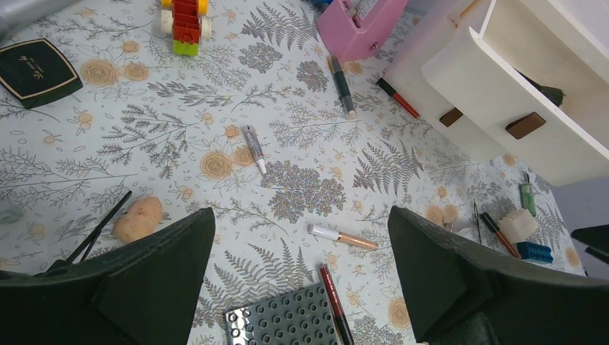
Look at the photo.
Tell me the sideways offset of the black compact relative to the end effector.
=> 29.4 centimeters left
how far left or right do the fingers have to go to be in line with the thin black handle
=> 21.4 centimeters left
How far forward until the jaws are level with the peach puff?
=> ~8.7 centimeters
to reach the peach puff do the jaws go right?
=> No
Which way is the pale pink stick from the gripper, left or right?
=> Right
Does the TCP fall short of the pale pink stick after 6 centimeters along its heading?
=> Yes
how far ahead along the gripper direction is the black compact
=> ~22.0 centimeters
